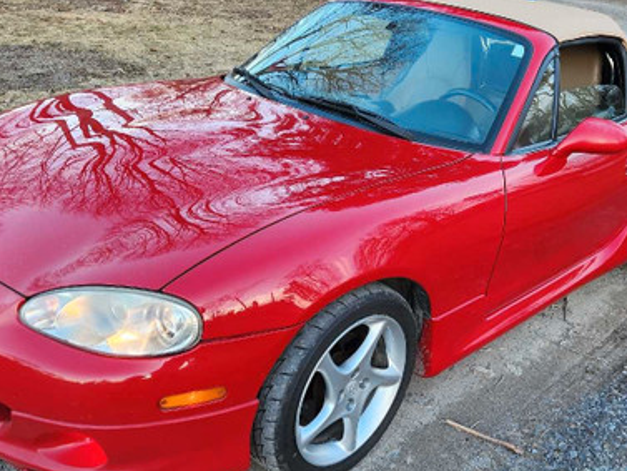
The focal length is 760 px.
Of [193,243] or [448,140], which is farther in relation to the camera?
[448,140]

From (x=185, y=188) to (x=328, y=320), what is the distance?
0.63 metres

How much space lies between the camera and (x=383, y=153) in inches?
109

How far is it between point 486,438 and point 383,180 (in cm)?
110

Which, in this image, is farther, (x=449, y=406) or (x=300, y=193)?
(x=449, y=406)

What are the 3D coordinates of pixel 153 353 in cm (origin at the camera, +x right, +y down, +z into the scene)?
(-42, 31, 205)

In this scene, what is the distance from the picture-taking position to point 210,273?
211 centimetres

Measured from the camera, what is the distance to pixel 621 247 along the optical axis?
3755 millimetres

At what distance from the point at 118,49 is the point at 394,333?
669 cm

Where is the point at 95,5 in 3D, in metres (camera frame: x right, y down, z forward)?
(-3.06, -3.24, 11.06)

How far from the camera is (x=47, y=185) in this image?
252 cm

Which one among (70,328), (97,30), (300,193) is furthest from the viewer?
(97,30)

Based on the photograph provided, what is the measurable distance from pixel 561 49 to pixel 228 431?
7.07ft

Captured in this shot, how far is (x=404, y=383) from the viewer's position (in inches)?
109

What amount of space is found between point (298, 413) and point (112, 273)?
71 centimetres

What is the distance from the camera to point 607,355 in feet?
11.4

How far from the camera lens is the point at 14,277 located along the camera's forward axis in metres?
2.17

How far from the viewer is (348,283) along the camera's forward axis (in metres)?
2.31

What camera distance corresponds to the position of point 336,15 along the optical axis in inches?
148

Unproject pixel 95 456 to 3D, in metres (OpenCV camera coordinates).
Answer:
(-0.59, 0.60, 2.11)

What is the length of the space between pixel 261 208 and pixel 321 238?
0.21 m

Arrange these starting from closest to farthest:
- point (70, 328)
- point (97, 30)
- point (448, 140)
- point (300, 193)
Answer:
point (70, 328)
point (300, 193)
point (448, 140)
point (97, 30)

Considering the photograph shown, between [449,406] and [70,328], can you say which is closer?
[70,328]
